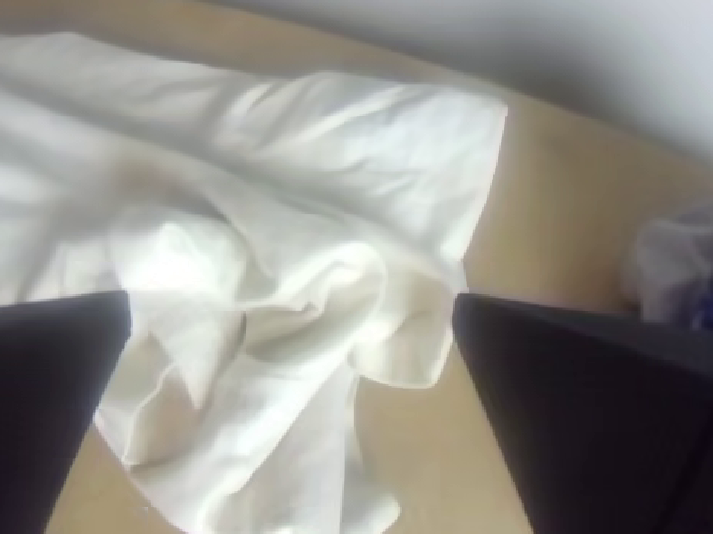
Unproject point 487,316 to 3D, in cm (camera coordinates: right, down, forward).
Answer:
(2.5, 1.0, 9.7)

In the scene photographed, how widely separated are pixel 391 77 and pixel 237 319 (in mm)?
226

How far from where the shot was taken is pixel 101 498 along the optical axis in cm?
22.7

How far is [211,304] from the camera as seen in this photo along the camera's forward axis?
0.243 metres

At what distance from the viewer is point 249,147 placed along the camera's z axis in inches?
11.05

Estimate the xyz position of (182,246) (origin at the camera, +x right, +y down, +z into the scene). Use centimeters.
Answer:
(-8.2, -0.8, 24.0)

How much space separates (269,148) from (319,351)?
0.115 metres

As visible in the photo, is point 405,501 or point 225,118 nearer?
point 405,501

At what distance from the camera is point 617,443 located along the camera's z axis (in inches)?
2.46

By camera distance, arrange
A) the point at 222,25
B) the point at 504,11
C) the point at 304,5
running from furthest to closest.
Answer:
the point at 304,5, the point at 504,11, the point at 222,25

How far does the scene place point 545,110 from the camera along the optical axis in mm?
370

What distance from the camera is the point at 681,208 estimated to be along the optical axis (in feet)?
1.106

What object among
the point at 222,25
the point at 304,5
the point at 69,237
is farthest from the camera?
the point at 304,5

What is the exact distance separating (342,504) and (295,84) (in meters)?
0.241

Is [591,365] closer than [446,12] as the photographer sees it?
Yes

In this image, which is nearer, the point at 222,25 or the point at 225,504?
the point at 225,504

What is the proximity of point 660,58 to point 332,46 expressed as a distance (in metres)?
0.317

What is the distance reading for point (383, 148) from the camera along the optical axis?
0.278 m

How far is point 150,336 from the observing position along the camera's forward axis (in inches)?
9.09

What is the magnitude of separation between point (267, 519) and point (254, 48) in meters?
0.334

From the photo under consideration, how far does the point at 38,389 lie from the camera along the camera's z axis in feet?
0.228

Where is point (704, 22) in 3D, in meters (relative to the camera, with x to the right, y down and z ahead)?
(0.324, -0.199, 0.359)

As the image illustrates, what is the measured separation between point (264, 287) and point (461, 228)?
107 millimetres
